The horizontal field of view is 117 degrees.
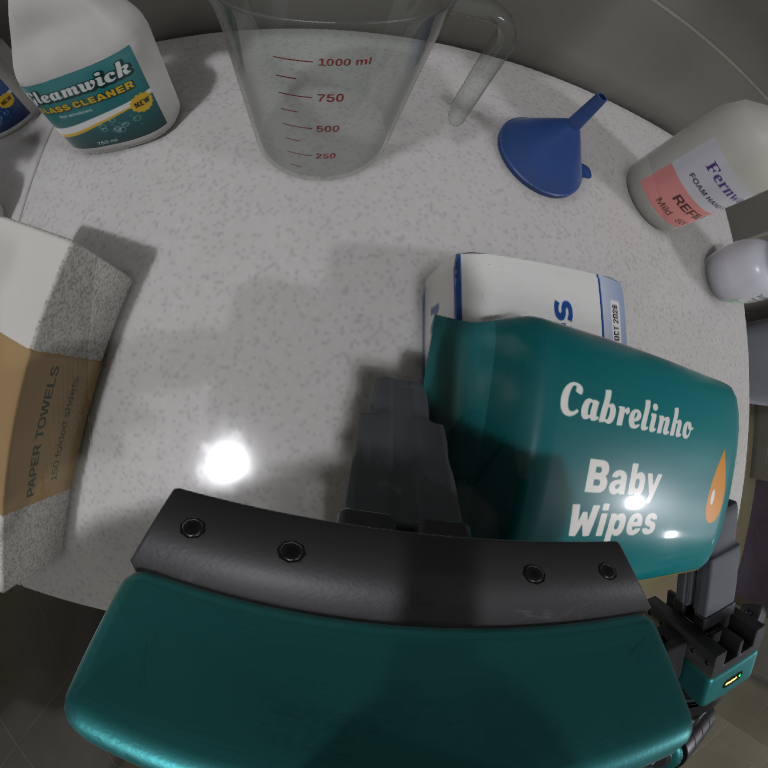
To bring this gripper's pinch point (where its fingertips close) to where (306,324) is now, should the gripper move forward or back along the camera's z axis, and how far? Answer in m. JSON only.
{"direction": "forward", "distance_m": 0.083}

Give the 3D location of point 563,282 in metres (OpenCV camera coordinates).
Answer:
(0.104, -0.059, 0.196)

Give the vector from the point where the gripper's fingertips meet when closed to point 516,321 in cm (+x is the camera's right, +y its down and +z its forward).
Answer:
(4.6, -3.4, -1.6)

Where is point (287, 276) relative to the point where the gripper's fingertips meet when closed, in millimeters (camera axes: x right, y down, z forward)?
(-67, -80, 81)

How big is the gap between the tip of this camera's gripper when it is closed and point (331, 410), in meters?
0.092

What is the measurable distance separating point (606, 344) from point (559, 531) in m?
0.076

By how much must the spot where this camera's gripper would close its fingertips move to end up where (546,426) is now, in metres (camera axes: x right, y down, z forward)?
(0.052, 0.004, -0.031)

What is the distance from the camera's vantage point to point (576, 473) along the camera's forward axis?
0.402 ft

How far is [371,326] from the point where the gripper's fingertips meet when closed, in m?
0.102

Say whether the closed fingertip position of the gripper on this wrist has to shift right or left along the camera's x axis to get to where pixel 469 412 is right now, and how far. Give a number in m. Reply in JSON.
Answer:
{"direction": "right", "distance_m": 0.029}

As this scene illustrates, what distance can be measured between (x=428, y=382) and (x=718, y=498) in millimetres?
169

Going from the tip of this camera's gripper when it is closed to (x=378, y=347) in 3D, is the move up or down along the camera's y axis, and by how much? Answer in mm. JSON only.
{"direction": "up", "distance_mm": 34}

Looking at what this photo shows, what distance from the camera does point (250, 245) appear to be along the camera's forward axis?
0.230 metres

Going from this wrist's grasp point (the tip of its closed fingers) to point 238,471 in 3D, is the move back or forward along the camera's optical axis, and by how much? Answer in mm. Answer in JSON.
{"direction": "forward", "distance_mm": 73}

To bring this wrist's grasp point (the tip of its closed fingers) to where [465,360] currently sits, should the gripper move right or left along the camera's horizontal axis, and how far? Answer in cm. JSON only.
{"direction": "right", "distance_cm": 2.8}

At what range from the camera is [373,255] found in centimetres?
24.4

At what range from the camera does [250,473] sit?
227 millimetres

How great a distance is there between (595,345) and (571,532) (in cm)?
7.2

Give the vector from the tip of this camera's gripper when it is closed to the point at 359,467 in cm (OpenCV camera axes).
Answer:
(-1.0, 1.1, -5.9)

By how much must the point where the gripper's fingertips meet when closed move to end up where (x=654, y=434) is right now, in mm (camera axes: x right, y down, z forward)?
(109, 11, -24)
